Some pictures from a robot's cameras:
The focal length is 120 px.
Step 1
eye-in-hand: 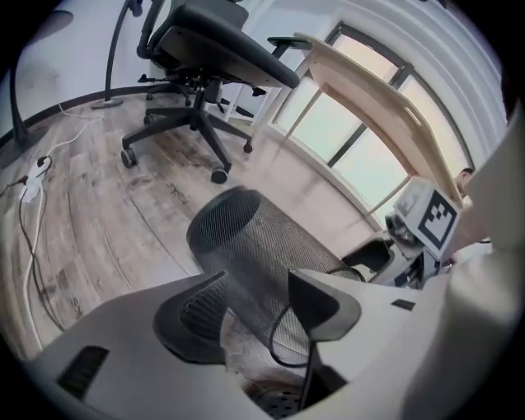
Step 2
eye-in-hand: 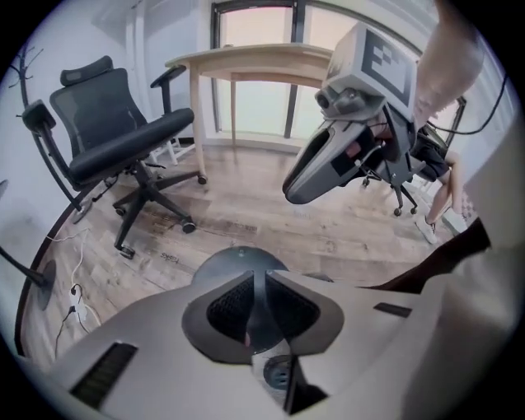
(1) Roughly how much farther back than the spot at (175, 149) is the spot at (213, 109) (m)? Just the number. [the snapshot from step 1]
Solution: 0.597
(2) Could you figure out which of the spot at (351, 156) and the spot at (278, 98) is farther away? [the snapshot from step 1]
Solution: spot at (351, 156)
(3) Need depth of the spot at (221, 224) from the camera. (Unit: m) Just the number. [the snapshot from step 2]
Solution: 0.604
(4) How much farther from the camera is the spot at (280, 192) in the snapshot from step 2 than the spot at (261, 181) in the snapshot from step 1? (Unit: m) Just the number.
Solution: 0.178
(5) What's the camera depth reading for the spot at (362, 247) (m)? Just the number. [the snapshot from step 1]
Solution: 0.202
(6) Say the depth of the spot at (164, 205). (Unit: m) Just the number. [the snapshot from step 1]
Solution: 0.308
